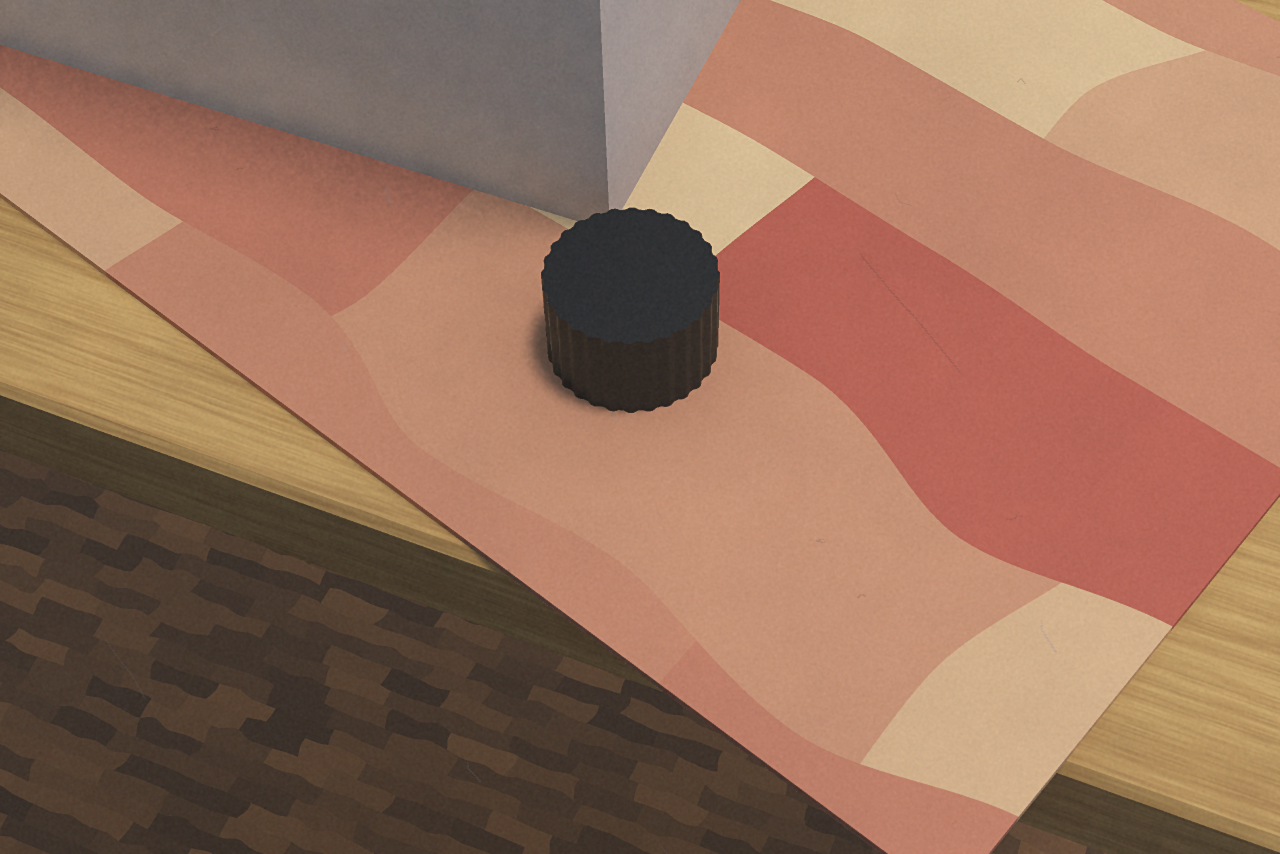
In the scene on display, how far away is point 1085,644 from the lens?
0.39m

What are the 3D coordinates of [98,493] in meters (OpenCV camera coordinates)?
(-0.373, 0.046, 1.406)

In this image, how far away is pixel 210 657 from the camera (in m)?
1.33

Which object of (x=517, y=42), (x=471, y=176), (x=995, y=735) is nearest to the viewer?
(x=995, y=735)

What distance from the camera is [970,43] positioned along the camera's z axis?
48.3 centimetres

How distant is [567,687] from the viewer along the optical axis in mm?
1310

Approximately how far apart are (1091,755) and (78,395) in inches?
8.58

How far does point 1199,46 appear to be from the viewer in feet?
1.58

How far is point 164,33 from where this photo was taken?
1.506 feet

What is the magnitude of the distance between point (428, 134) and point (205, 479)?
0.09m

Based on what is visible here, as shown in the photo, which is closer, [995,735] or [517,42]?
[995,735]

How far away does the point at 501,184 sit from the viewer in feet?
1.48

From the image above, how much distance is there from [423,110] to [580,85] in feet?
0.14

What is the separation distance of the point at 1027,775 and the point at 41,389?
0.22 meters

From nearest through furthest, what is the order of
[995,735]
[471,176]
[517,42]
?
[995,735] → [517,42] → [471,176]

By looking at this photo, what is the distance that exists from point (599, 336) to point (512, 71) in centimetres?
6.1

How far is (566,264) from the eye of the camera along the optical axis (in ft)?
1.36

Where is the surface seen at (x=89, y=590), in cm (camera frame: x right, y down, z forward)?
(-36.6, 10.9, 136.0)

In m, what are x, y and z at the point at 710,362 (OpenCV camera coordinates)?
(0.015, -0.013, 0.423)

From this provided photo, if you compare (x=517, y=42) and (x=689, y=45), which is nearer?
(x=517, y=42)

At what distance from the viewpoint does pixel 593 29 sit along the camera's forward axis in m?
0.40

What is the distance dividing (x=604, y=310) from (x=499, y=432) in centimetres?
3.4
